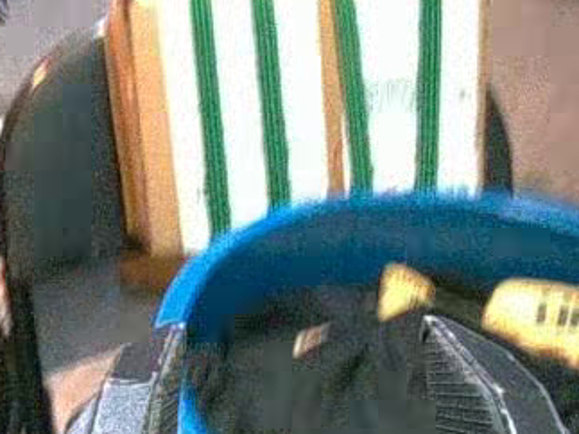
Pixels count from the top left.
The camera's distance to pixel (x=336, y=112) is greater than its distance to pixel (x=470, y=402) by 41 cm.
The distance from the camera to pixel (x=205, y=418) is 32 cm.
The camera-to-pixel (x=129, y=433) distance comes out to 8 cm.
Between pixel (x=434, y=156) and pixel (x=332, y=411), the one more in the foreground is pixel (x=332, y=411).
